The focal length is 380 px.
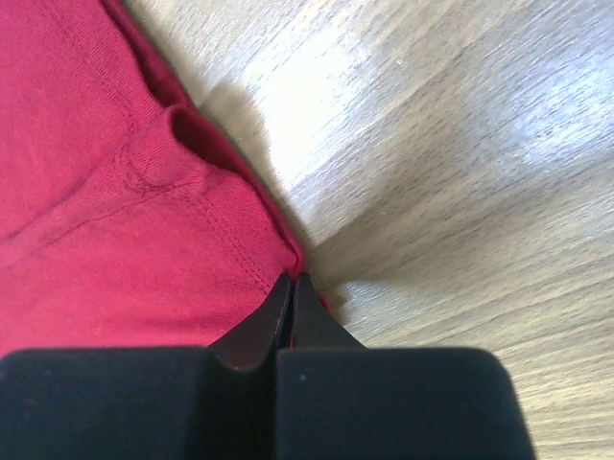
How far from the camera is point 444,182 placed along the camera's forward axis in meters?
0.12

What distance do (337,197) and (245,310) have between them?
0.07 metres

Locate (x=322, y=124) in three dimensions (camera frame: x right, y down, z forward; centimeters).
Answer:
(0.4, -3.4, 11.9)

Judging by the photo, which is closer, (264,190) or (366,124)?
(366,124)

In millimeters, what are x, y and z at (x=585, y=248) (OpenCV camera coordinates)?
(83, 5, 113)

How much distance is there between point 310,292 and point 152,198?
76mm

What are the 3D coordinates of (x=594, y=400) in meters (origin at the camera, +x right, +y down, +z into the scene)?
(0.104, 0.061, 0.137)

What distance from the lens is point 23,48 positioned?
0.14m

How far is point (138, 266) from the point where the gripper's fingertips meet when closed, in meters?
0.08

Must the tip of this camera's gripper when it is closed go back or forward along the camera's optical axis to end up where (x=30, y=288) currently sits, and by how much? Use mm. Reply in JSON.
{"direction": "forward", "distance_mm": 66}

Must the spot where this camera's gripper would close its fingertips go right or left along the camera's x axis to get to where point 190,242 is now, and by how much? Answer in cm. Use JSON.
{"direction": "left", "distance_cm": 4.4}

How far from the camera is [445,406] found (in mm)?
30

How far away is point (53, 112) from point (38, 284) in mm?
110

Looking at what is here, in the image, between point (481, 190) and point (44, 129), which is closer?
point (481, 190)

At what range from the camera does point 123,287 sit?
0.18 m

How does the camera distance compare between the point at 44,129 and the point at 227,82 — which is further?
the point at 44,129

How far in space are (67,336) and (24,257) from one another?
5.8cm

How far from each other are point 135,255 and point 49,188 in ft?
0.16

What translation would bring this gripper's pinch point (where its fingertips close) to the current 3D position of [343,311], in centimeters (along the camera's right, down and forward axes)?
(1.9, 1.3, 0.5)

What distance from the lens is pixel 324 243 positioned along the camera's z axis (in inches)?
5.55

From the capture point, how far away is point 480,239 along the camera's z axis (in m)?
0.12

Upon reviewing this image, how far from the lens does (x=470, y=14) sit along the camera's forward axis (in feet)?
0.31

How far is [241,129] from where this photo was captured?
0.423 ft

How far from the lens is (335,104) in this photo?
11.5 centimetres

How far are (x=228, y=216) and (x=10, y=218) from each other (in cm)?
12.9
